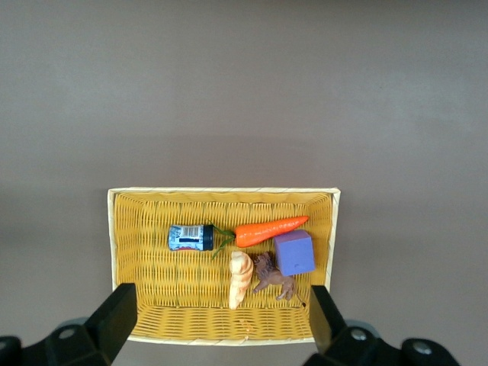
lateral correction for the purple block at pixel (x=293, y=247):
right
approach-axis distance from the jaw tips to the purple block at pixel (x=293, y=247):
33.9 centimetres
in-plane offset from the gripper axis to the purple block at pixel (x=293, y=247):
right 9.7 centimetres / down 9.0 centimetres
